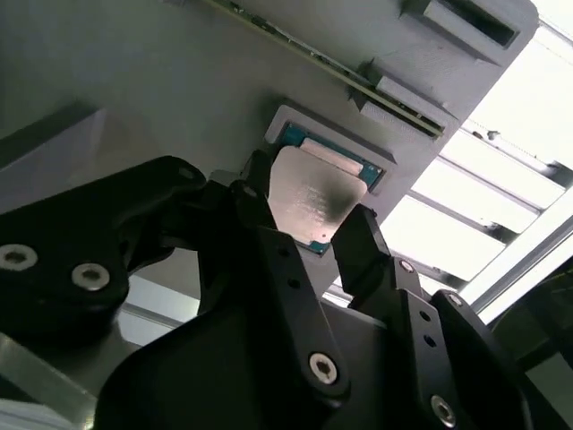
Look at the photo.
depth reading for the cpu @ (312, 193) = 16 centimeters
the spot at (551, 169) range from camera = 17 centimeters
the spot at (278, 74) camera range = 15 centimeters
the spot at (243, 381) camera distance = 6 centimeters
